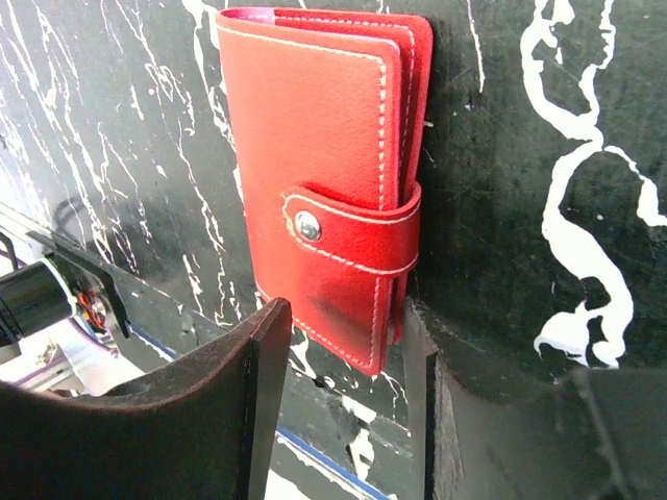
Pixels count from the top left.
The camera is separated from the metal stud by 13 cm.
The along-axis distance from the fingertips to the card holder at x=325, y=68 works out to 2 cm.
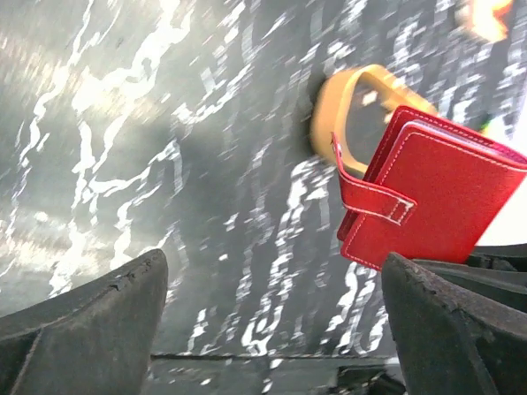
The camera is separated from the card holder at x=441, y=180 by 21 cm.
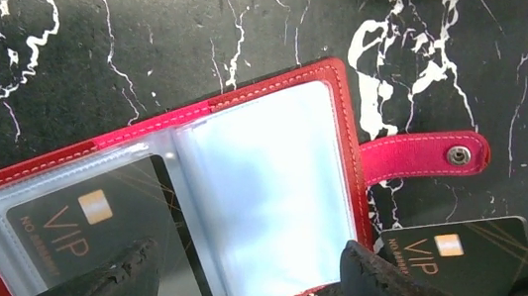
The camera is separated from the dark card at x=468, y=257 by 17 cm.
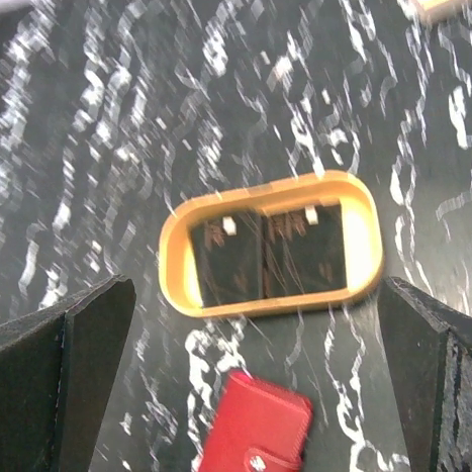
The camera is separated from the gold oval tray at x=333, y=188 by 38 cm.
